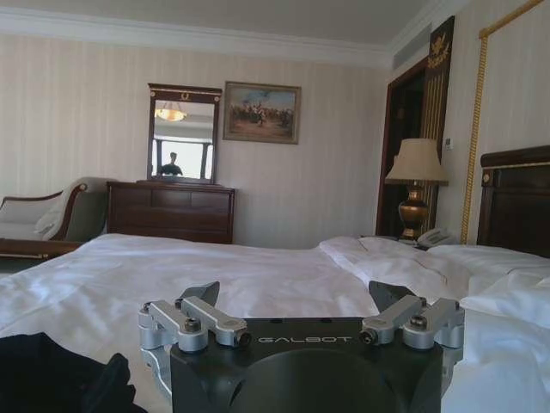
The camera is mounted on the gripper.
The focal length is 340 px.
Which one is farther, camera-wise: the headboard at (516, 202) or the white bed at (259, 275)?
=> the headboard
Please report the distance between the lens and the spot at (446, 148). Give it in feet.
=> 8ft
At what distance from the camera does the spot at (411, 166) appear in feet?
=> 8ft
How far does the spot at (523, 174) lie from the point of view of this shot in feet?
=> 6ft
